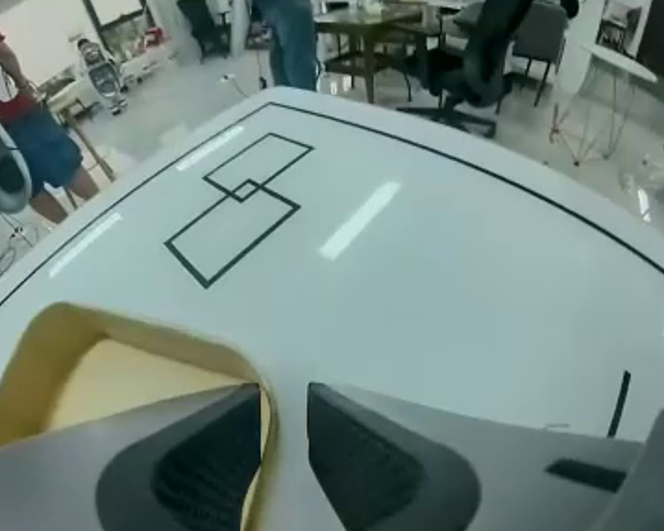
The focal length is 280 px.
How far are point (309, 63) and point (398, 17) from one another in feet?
1.96

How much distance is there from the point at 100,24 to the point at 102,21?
69 millimetres

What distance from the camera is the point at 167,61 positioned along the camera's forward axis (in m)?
3.54

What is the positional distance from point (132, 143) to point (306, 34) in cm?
207.3

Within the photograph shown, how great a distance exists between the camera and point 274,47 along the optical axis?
1.54m

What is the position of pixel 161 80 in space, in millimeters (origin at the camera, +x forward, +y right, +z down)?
(3236, -2517, -2853)

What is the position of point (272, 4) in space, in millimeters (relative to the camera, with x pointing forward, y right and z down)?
(1191, -275, -1487)

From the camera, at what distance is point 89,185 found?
3.886 ft

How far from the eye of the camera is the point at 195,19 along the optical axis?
3.13 metres

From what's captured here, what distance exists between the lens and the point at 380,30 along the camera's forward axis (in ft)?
4.06

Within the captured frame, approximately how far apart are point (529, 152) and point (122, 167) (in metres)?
3.21

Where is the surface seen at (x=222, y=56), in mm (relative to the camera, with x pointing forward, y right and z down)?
(3467, -1600, -3292)

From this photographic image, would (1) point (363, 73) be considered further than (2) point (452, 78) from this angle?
Yes

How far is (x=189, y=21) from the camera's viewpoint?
10.220ft

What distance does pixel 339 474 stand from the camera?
99mm

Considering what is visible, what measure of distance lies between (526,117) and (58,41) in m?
5.86

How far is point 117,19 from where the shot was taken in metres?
2.65

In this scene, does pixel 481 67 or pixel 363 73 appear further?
pixel 363 73

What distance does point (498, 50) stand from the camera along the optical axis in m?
1.02

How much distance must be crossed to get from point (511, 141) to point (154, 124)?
3.23m
